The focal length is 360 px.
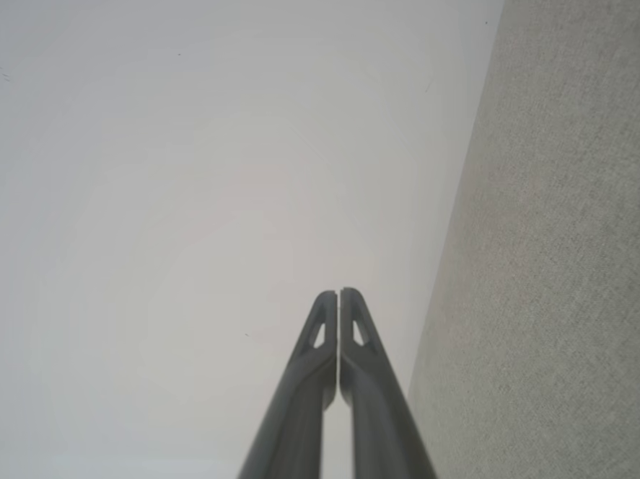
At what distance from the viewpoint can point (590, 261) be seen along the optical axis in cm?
17.6

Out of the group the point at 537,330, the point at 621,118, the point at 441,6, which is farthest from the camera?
the point at 441,6

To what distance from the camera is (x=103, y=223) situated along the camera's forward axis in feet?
1.817

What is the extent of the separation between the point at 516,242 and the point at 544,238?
1.36 inches

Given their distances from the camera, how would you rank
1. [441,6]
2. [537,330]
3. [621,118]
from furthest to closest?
[441,6]
[537,330]
[621,118]

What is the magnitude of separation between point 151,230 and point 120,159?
114 mm

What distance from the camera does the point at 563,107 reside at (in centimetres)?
20.3

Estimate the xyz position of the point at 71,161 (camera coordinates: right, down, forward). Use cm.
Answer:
(-35.5, -11.1, 51.5)

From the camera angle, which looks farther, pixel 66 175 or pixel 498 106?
pixel 66 175

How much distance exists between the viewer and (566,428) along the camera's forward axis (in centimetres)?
19.0

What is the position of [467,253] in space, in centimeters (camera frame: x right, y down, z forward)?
(14.5, 1.4, 34.4)

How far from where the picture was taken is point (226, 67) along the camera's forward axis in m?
0.472

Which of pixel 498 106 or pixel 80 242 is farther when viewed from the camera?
pixel 80 242

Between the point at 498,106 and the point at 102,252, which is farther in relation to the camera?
the point at 102,252

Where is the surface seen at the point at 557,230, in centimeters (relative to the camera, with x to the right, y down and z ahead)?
(13.9, -0.5, 20.4)

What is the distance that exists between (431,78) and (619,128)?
1.207 feet

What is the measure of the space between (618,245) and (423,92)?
1.293 ft

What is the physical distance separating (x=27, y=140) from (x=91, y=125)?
9.6 cm

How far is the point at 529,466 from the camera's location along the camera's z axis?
225 millimetres

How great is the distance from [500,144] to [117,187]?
50.8 cm

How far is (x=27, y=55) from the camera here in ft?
1.505

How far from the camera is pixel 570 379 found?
7.39 inches

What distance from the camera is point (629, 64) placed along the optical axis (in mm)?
154
